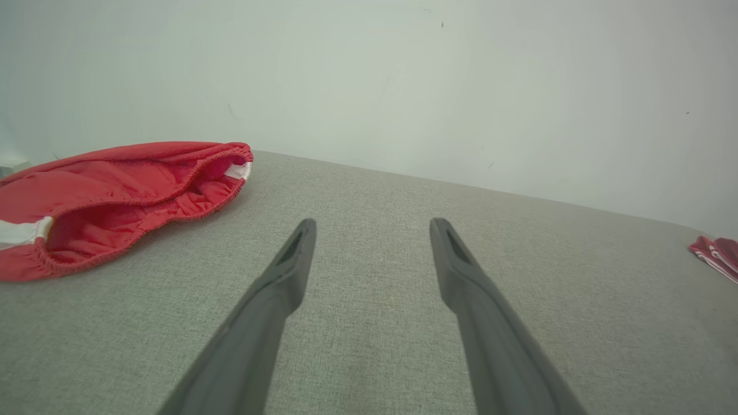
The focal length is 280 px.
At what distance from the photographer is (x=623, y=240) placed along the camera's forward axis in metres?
0.385

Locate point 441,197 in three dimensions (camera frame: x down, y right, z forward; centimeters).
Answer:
(-3.2, 10.6, 40.6)

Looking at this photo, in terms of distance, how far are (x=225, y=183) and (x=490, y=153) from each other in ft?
1.798

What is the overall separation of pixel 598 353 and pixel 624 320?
6.3 cm

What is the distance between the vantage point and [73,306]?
0.622ft

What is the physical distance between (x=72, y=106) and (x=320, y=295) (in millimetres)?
798

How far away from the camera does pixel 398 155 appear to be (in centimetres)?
63.4

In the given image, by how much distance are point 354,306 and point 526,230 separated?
26.2 centimetres

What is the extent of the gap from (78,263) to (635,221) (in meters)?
0.745

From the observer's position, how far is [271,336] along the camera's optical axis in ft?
0.237

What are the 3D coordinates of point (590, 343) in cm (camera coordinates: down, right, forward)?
(10.3, 18.4, 22.3)

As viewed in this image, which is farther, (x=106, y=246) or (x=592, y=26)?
(x=592, y=26)

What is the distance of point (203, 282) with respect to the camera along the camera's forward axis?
22.0cm

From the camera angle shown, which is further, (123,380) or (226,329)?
(123,380)

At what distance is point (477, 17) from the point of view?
500 mm

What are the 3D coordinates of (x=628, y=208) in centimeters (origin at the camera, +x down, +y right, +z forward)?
(-2.8, 65.4, 67.8)

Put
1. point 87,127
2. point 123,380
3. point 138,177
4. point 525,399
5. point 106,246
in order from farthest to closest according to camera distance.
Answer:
point 87,127, point 138,177, point 106,246, point 123,380, point 525,399

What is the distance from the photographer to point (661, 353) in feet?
0.731

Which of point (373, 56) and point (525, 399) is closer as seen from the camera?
point (525, 399)

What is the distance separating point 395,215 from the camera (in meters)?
0.338

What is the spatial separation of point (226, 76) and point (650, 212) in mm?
1057

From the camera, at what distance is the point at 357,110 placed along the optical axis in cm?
58.8

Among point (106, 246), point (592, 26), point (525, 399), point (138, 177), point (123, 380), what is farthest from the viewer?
point (592, 26)
